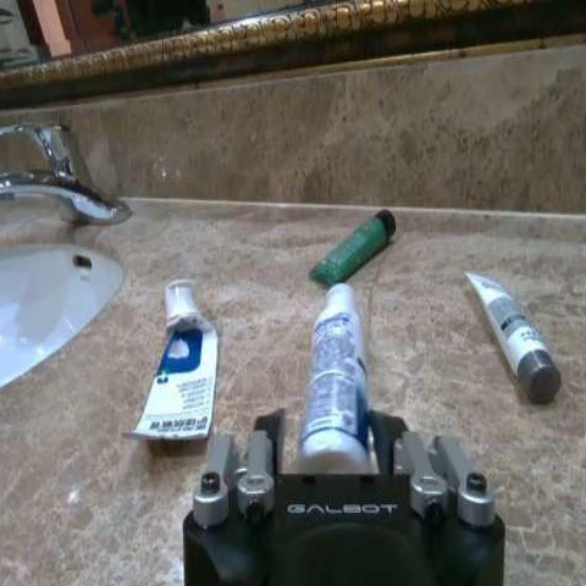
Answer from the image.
Input: Work out how long the white tube near <534, 369> is. Reply in plain English.
Output: Probably 10.2 centimetres.
